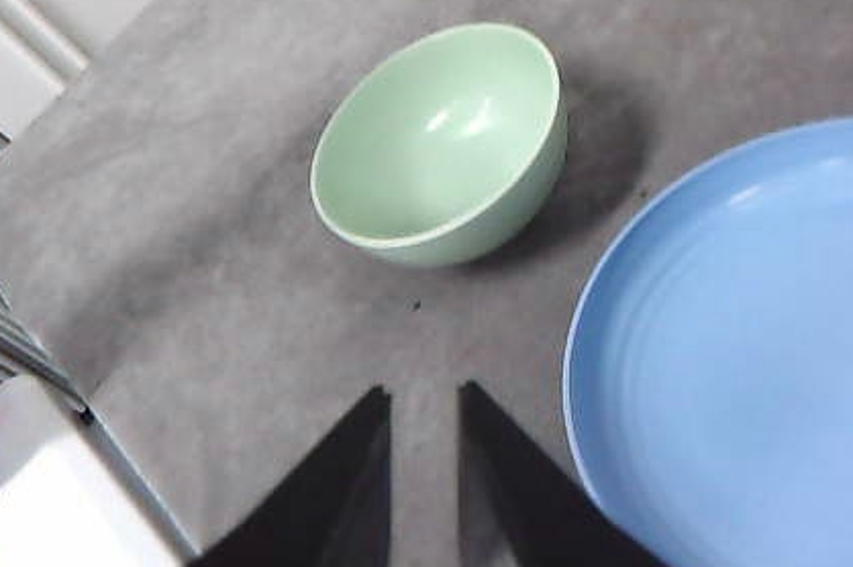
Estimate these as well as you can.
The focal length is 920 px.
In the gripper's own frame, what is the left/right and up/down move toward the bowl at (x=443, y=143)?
right by 0.5in; down by 3.4in
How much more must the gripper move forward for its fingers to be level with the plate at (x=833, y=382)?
~7.0in
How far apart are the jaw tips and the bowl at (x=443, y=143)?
~15.3in
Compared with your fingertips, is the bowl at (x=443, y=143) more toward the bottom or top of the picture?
top
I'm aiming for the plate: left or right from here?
right
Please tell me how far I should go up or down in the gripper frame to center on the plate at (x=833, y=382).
down by 4.3in
